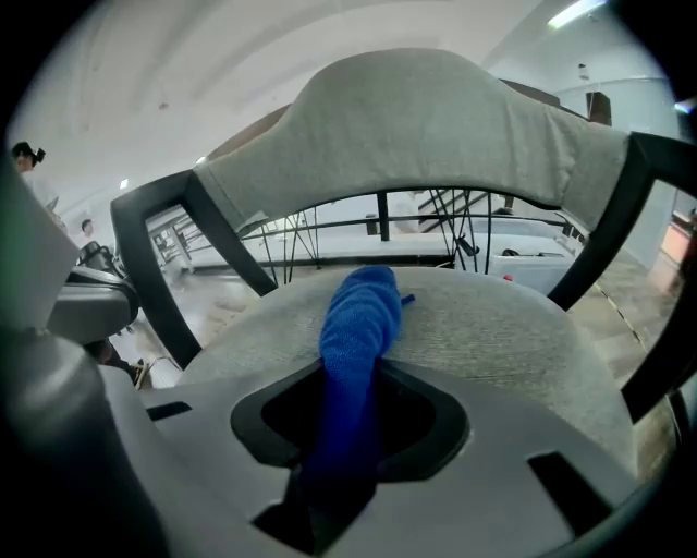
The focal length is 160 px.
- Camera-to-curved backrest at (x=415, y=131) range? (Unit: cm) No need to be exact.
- ~19 centimeters
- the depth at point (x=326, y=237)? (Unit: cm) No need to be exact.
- ~131 centimeters
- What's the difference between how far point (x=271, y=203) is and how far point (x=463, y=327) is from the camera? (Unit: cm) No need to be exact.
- ~11 centimeters
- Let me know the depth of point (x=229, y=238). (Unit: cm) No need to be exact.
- ~20 centimeters
